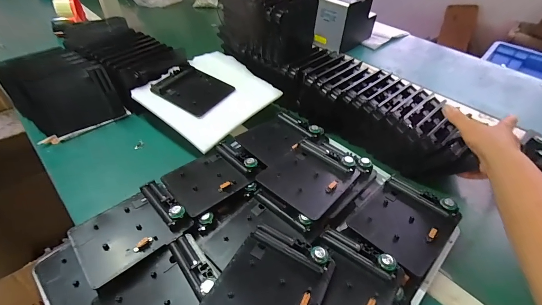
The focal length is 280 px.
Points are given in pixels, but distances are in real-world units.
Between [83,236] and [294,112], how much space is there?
0.459 meters

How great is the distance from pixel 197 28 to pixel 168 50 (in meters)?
0.650

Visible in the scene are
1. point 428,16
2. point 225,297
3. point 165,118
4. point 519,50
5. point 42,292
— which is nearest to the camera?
point 225,297

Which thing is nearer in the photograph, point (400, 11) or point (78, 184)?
point (78, 184)

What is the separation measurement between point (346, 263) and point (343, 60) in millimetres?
448

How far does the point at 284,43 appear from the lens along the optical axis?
0.573 metres

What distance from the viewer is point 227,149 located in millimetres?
489

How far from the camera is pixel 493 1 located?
1.870 meters

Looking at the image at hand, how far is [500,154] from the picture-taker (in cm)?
34.5

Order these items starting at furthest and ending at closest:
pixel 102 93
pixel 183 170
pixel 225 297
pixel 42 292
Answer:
1. pixel 102 93
2. pixel 183 170
3. pixel 42 292
4. pixel 225 297

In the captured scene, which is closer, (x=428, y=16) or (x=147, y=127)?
(x=147, y=127)

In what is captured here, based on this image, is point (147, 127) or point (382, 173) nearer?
point (382, 173)

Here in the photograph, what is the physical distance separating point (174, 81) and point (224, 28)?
0.751 feet

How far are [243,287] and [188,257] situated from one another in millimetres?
82

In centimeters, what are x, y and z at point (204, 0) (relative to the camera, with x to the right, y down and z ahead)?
(-26.5, -60.6, 111.1)

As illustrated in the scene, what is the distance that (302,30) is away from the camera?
61.0 centimetres

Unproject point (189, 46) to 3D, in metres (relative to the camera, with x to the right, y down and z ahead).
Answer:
(-0.338, -0.440, 1.155)

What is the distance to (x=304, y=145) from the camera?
471 millimetres

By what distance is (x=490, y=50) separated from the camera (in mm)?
1163

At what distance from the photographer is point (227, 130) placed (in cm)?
51.9

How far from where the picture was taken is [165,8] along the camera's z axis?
1141mm

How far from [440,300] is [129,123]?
0.630 m

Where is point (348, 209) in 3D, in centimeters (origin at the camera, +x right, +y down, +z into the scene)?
(12.1, 8.9, 43.6)
